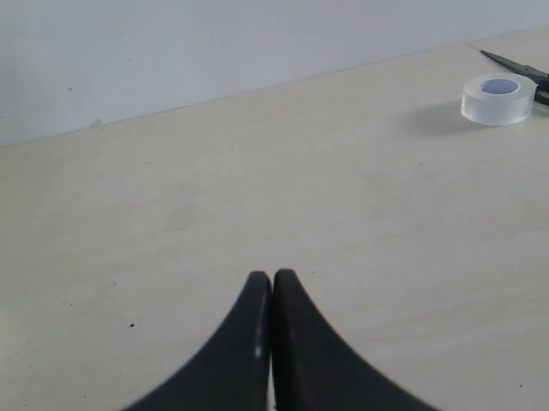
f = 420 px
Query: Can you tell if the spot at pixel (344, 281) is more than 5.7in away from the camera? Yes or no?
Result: yes
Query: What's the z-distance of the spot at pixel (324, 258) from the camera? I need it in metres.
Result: roughly 0.350m
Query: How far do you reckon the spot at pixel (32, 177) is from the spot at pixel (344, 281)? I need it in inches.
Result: roughly 17.8in
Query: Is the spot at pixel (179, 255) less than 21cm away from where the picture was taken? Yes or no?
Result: no
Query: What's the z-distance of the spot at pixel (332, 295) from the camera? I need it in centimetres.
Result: roughly 31.8cm
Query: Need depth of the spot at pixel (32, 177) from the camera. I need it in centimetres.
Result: roughly 56.5cm
